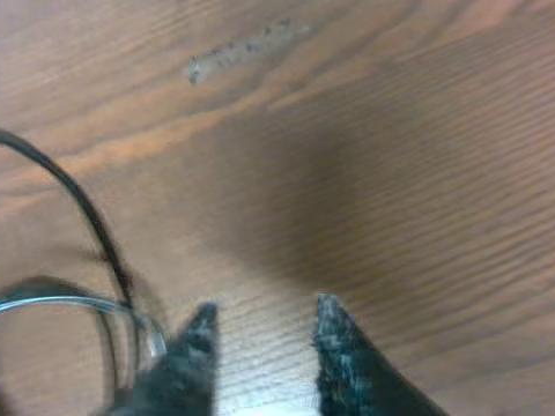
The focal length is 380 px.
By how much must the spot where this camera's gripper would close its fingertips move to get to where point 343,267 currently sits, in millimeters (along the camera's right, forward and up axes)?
(38, 96, 4)

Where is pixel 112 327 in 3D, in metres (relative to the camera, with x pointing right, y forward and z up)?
(-0.089, 0.199, -0.065)

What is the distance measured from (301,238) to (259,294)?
3.6 centimetres

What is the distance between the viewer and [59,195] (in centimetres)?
22.0

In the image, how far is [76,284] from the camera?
0.677 feet

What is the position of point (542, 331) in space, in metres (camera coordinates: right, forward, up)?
(0.120, 0.175, -0.056)

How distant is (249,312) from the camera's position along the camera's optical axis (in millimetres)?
192

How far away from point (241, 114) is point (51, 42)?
14.8cm

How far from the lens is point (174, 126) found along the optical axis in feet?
0.722

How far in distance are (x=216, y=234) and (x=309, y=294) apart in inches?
2.30

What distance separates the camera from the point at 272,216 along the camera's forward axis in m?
0.201

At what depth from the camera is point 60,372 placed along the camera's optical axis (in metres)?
0.197

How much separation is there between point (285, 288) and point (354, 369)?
127 mm

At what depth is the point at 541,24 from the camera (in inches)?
8.12

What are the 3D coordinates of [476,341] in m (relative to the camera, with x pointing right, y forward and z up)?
(0.092, 0.177, -0.062)

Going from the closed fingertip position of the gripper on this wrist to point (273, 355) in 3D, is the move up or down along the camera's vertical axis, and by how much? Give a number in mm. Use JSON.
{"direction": "down", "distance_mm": 39}

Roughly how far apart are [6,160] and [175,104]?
4.58 inches

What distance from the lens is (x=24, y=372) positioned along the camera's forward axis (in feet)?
0.653

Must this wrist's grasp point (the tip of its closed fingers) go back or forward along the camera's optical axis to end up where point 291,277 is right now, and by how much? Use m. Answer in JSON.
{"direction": "forward", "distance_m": 0.098}

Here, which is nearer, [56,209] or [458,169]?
[458,169]

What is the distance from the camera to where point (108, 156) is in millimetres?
221

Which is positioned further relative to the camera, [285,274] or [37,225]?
[37,225]

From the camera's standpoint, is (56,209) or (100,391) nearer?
(100,391)

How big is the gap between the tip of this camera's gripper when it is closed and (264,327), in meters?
0.098

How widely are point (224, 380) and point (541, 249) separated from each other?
165 millimetres
